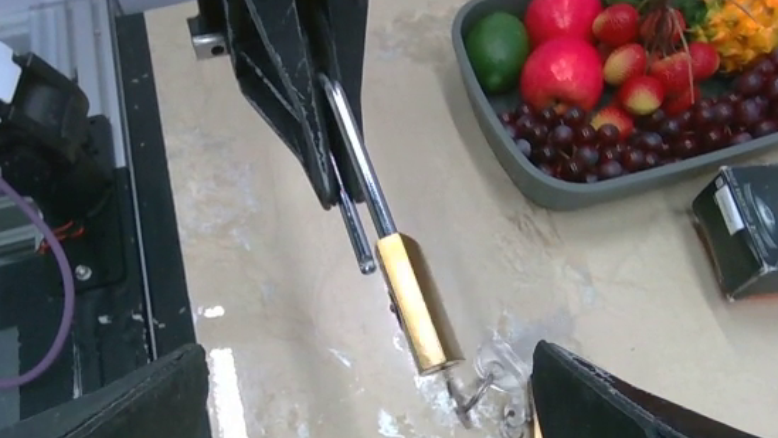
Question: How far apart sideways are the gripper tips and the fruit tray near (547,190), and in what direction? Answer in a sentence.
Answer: The TCP must translate sideways to align with the fruit tray near (547,190), by 15.2 cm right.

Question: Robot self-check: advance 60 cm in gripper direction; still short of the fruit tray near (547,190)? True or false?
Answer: False

